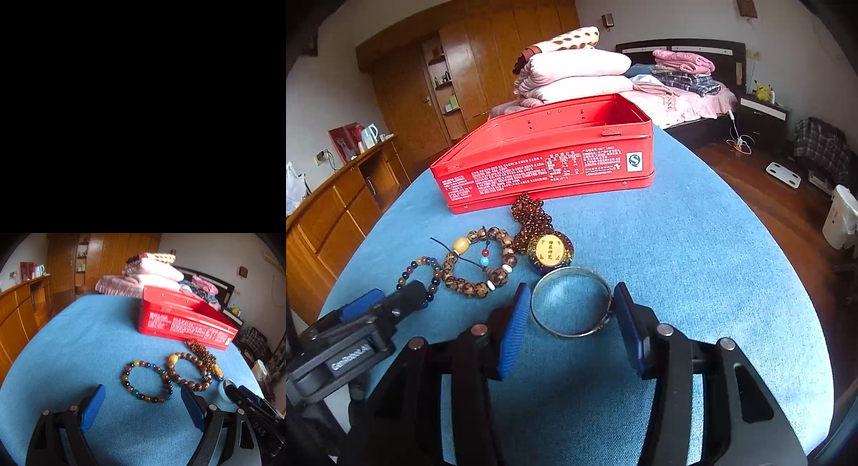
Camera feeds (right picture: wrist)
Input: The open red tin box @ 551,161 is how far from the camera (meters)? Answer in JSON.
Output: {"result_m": 0.20}
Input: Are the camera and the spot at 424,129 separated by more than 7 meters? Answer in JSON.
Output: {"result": false}
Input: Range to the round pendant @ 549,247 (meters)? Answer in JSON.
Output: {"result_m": 0.16}
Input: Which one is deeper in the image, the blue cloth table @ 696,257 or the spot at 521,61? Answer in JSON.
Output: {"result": "spot at 521,61"}
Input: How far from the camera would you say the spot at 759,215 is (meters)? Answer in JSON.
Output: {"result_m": 0.82}
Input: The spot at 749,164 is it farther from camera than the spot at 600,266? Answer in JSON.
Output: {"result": true}
